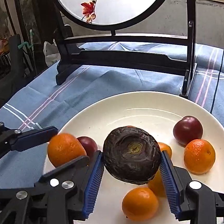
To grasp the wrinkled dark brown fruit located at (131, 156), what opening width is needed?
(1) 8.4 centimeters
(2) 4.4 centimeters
2
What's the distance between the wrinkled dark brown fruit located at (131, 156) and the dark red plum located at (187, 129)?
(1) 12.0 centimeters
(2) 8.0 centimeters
1
